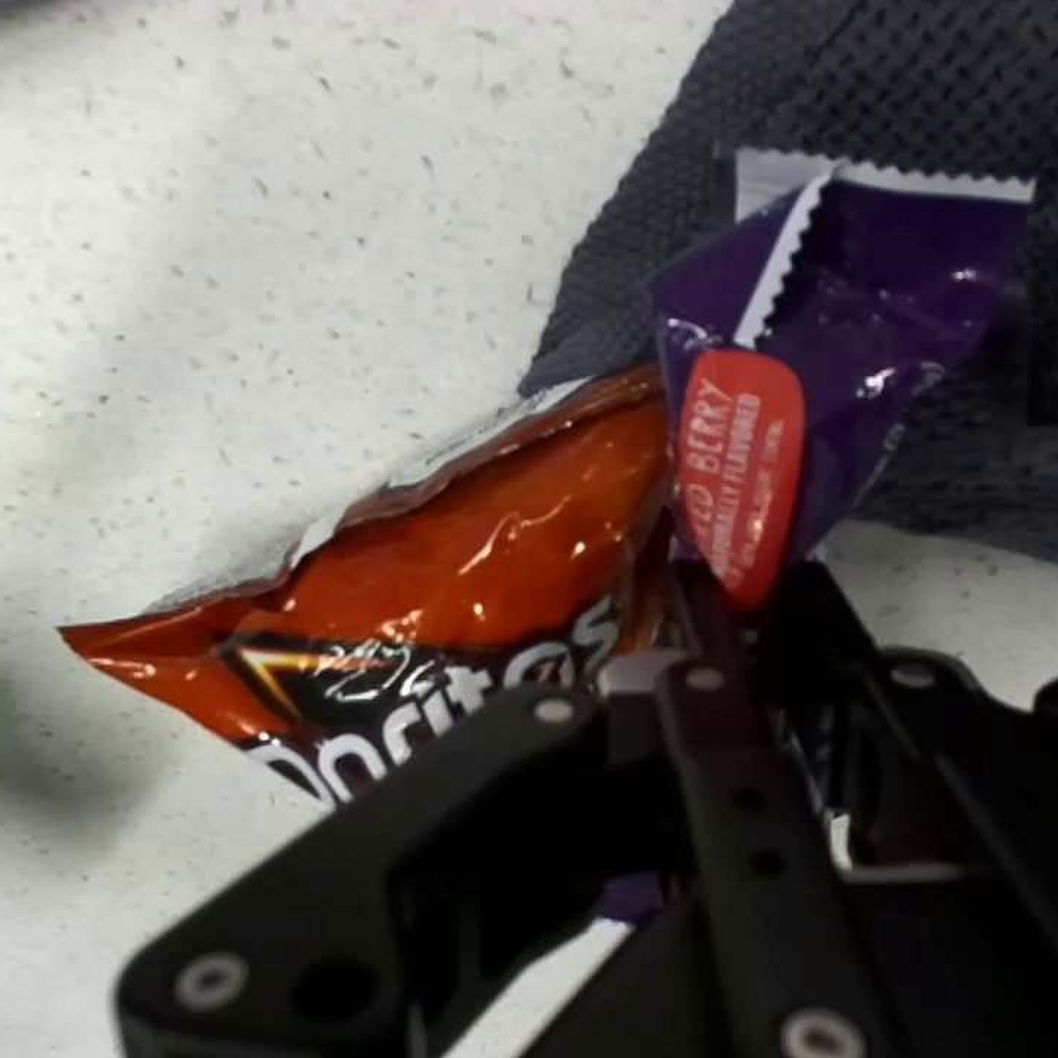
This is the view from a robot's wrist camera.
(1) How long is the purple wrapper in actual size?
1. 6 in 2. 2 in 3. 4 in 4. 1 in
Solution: 2. 2 in
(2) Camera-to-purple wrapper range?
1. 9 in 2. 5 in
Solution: 2. 5 in
